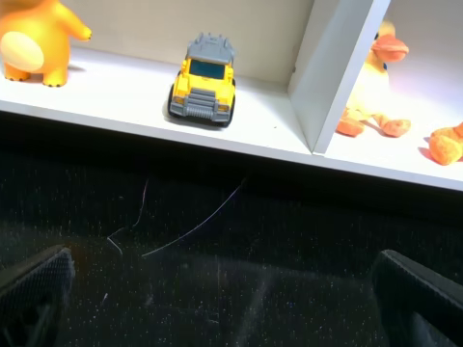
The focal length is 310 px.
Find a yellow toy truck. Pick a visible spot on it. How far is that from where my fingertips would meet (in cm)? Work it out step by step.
Where the fingertips would meet: pixel (204, 290), depth: about 9.6 cm
Yellow toy truck: pixel (203, 93), depth: about 28.2 cm
Forward = object depth - fingertip depth = 28.2 - 9.6 = 18.6 cm
Right of the fingertips: about -0.1 cm
Down from the fingertips: about -10.9 cm
Straight-line distance = sqrt(forward^2 + right^2 + down^2) = sqrt(18.6^2 + (-0.1)^2 + (-10.9)^2) = 21.6 cm
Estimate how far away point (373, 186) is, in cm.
44.8
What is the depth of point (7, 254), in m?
0.262
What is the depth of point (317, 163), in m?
0.302
